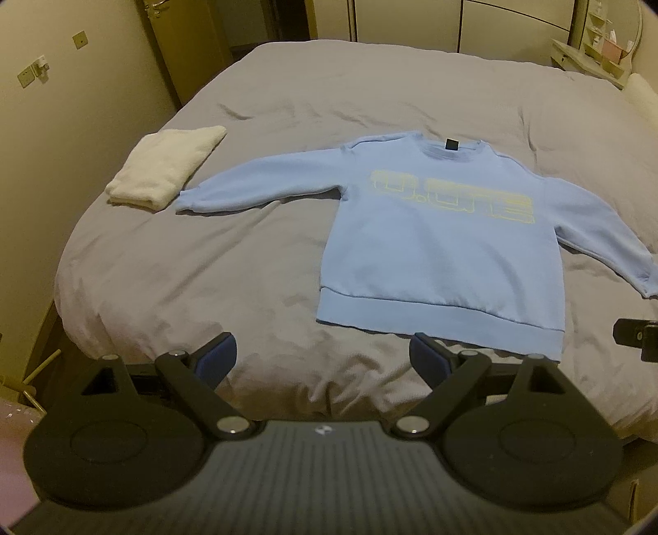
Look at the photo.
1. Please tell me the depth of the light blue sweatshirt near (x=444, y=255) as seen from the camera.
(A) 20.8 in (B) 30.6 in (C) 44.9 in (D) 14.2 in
A
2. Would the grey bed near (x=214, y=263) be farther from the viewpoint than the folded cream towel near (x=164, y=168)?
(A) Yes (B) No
B
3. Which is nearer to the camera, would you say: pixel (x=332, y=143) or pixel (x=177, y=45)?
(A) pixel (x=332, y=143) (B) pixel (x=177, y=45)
A
